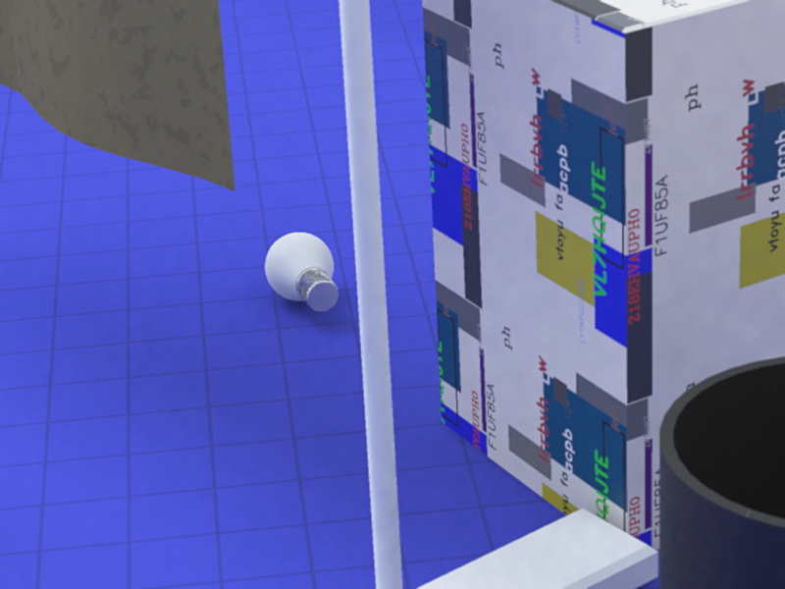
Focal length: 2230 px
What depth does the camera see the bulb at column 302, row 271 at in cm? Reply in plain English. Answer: Close to 76.2 centimeters.
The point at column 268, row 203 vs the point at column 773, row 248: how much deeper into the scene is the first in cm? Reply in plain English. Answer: Around 25.3 centimeters, I think.
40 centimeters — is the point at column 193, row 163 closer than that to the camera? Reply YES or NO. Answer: NO
